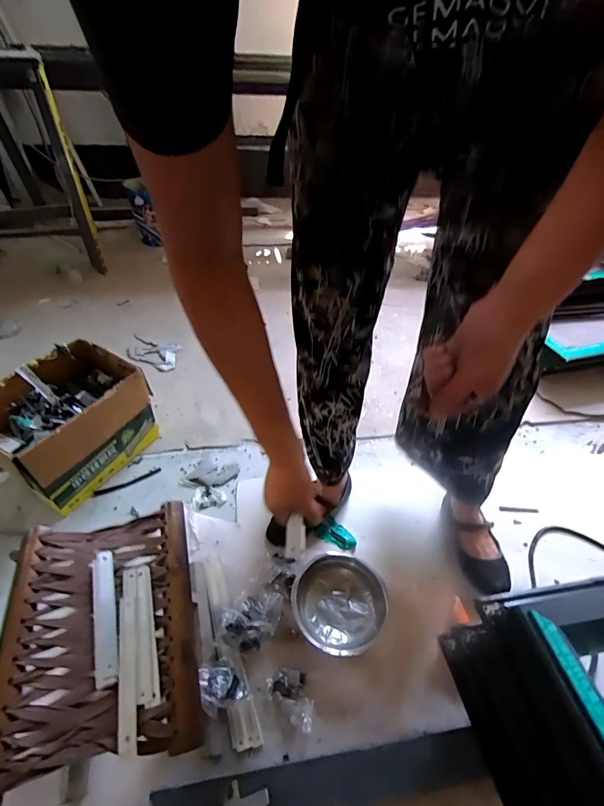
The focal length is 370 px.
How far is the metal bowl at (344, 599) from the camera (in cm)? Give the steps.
Opposite edges: (340, 553), (340, 657)
Real size ≈ 20.6 cm
Size in the image = 657 − 553 = 104 px
Depth = focal length × real size / size in the image = 370 × 20.6 / 104 = 73.3 cm
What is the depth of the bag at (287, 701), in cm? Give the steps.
Opposite edges: (285, 668), (302, 733)
Real size ≈ 11.7 cm
Size in the image = √((302 − 285)² + (733 − 668)²) = 67 px
Depth = focal length × real size / size in the image = 370 × 11.7 / 67 = 64.6 cm
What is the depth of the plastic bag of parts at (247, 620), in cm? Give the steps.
Opposite edges: (221, 619), (280, 619)
Real size ≈ 11.3 cm
Size in the image = 280 − 221 = 59 px
Depth = focal length × real size / size in the image = 370 × 11.3 / 59 = 70.9 cm
